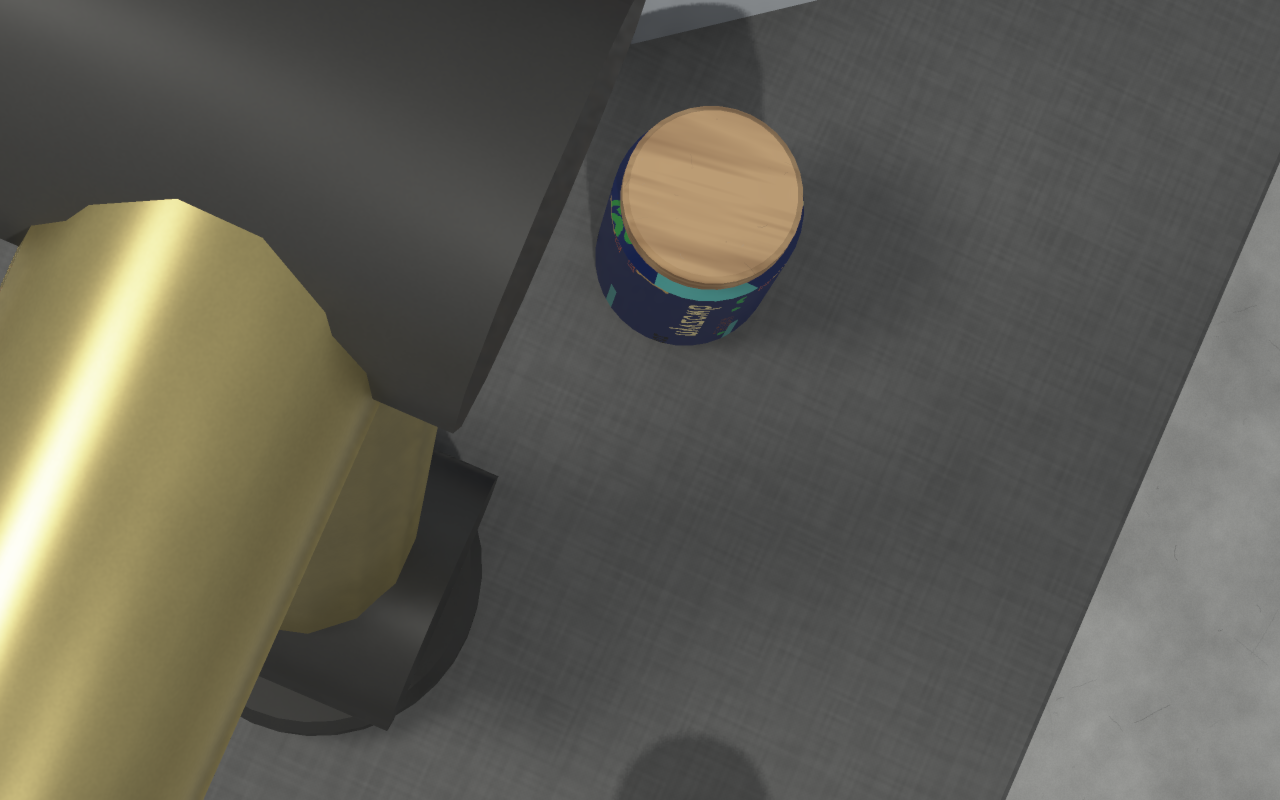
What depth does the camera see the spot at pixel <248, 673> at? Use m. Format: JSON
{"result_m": 0.483}
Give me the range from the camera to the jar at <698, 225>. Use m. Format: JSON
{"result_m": 0.928}
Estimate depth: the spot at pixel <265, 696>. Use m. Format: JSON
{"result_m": 0.975}
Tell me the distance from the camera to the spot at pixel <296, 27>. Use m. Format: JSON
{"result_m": 0.451}
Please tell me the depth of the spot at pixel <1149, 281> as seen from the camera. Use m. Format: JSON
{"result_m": 1.057}
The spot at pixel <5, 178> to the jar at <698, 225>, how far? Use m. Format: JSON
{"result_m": 0.479}
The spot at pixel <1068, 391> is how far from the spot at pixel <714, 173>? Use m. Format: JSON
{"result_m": 0.194}
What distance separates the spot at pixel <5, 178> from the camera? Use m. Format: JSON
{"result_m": 0.466}
